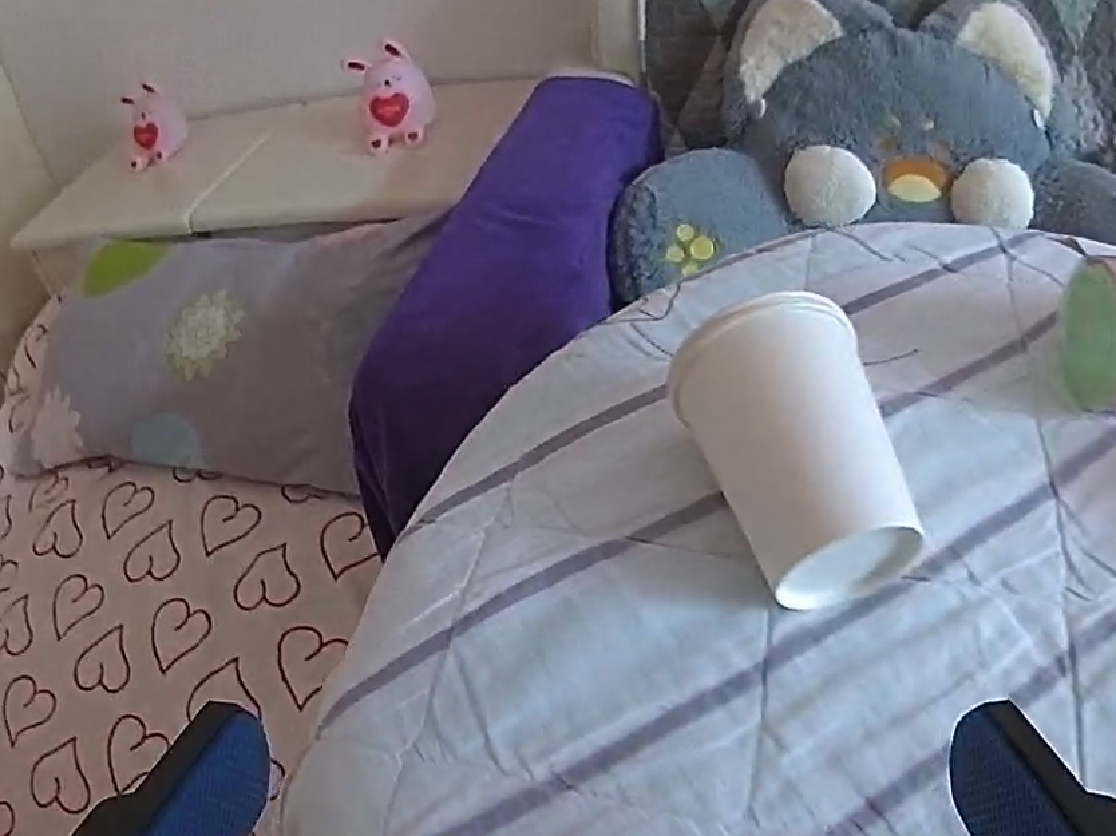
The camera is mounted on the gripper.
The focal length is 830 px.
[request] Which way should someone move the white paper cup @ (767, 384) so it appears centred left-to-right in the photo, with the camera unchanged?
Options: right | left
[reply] left
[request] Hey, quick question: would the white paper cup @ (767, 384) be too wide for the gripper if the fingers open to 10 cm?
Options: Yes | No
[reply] No
